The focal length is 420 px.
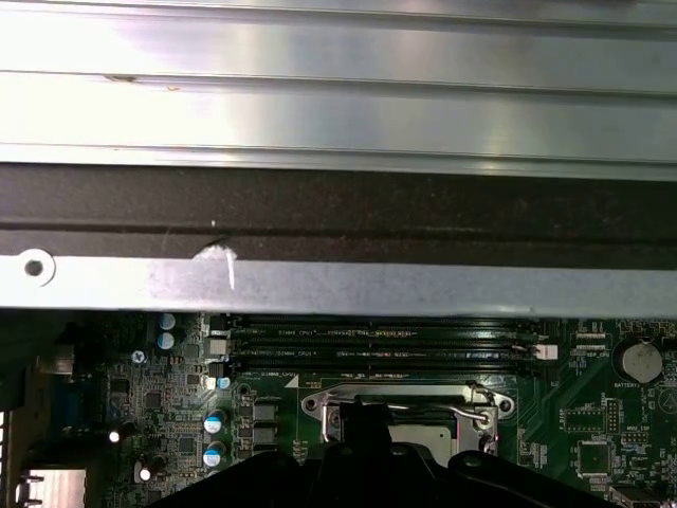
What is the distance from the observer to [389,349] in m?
0.20

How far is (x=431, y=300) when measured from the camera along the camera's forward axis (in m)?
0.06

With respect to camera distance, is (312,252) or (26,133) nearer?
(312,252)

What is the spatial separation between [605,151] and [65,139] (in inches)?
11.92

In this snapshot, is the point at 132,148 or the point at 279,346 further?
the point at 132,148

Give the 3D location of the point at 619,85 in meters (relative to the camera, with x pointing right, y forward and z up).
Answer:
(0.161, 0.237, 0.100)

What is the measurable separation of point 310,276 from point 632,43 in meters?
0.28

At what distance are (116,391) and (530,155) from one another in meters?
0.25

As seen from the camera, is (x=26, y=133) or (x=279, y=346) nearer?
(x=279, y=346)

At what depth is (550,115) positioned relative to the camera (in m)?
0.24

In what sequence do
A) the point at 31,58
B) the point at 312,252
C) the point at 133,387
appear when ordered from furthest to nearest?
1. the point at 31,58
2. the point at 133,387
3. the point at 312,252

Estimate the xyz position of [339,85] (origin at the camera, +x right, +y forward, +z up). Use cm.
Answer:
(0.0, 23.4, 9.8)

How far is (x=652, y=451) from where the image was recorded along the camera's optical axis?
20.5cm

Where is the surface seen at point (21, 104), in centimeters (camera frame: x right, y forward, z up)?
(-17.3, 22.6, 8.5)

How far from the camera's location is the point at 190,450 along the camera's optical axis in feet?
0.64

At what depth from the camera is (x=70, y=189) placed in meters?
0.05

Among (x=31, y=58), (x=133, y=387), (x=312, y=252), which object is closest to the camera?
(x=312, y=252)

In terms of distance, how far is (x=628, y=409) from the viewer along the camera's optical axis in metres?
0.20

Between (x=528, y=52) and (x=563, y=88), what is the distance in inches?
1.13

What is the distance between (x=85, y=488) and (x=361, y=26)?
0.26m

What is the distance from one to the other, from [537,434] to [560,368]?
0.111 ft

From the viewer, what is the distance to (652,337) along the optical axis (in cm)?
20.7

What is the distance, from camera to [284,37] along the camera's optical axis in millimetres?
232
